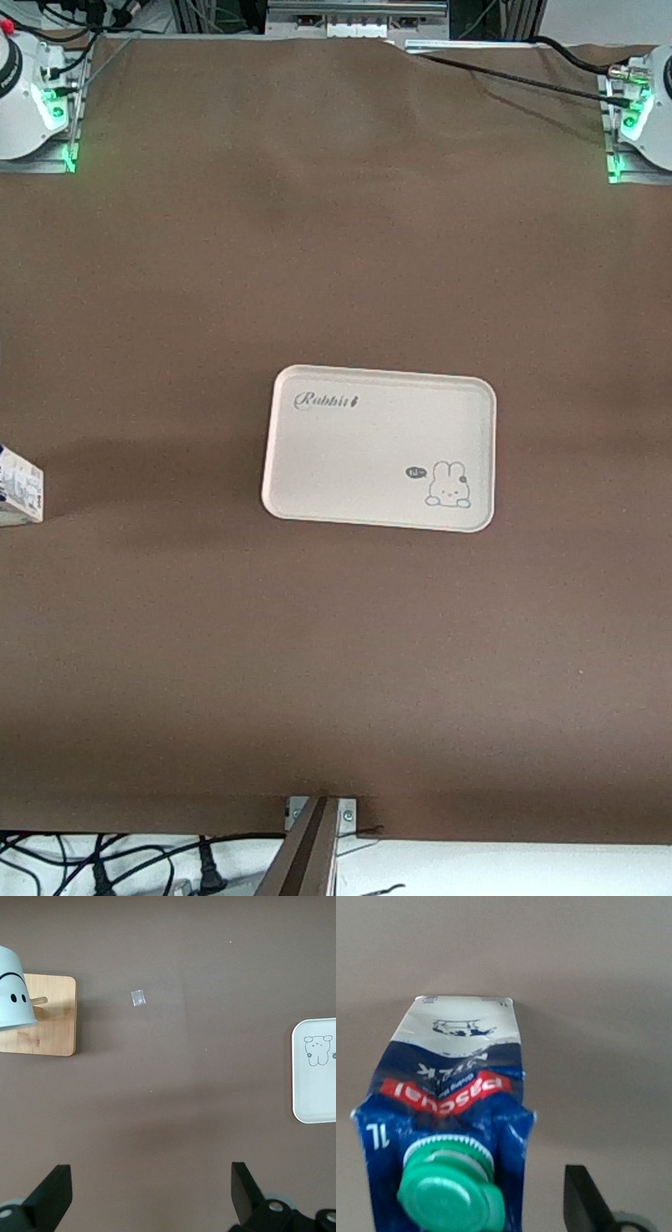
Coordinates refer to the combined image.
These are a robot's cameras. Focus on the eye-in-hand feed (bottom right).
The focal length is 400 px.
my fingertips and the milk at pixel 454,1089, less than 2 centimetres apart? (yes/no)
No.
